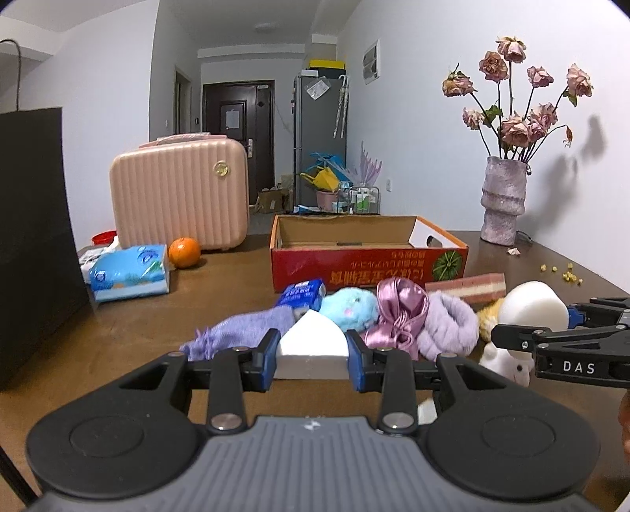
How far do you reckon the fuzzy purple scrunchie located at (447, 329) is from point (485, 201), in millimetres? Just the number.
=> 598
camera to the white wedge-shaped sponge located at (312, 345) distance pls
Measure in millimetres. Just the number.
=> 133
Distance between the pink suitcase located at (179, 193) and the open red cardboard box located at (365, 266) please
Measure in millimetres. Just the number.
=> 391
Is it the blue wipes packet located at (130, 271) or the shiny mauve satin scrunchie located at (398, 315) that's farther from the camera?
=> blue wipes packet
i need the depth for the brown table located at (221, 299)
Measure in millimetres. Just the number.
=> 426
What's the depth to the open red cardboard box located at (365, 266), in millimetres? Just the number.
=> 440
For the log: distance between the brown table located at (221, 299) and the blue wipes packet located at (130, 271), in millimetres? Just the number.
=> 155
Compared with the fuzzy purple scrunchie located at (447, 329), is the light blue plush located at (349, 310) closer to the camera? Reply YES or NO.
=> NO
